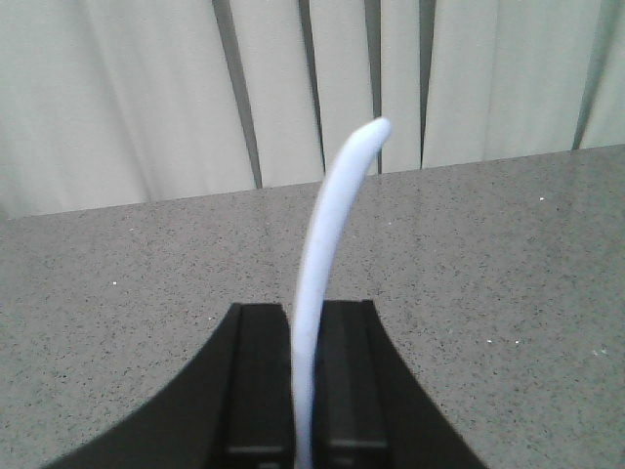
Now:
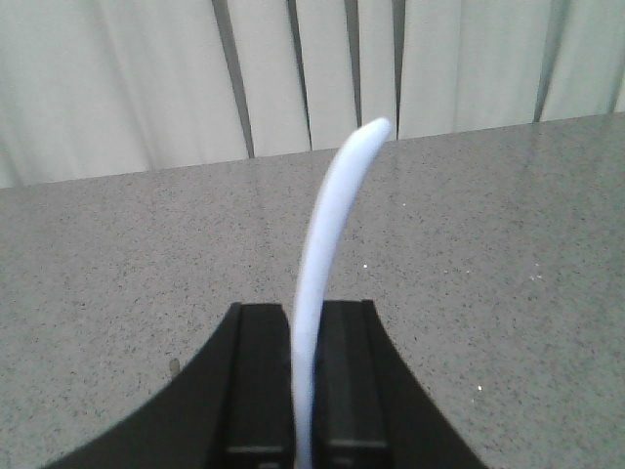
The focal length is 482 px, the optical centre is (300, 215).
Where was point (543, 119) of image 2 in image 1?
[583, 146]
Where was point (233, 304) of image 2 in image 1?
on the gripper
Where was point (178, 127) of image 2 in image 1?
[178, 154]
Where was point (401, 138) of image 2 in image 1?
[426, 166]
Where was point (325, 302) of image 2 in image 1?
on the gripper
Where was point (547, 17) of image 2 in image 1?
[592, 34]
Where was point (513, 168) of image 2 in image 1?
[555, 205]
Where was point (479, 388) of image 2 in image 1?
out of view
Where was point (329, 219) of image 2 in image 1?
moved
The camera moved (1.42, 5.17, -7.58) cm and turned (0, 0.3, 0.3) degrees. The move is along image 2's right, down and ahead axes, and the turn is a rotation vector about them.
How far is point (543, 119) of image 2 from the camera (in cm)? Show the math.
Match in image 1: (583, 146)
Lens distortion: small
Corrected for the turn = (583, 146) rotated by (0, -0.3, -0.3) degrees = (579, 145)
Parallax in x = 579 - 543 = 36 px
Pixels from centre = 579 - 300 = 279 px
Depth = (focal length * move right - pixels from centre * move ahead) / parallax = (482 * 1.42 - 279 * (-7.58)) / 36 = (684.44 - (-2114.82)) / 36 = 2799.26 / 36 = 77.8 cm
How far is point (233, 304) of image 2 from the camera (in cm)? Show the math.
Match in image 1: it moves with the camera, so can't triangulate
Depth by eye ~ 10.8 cm
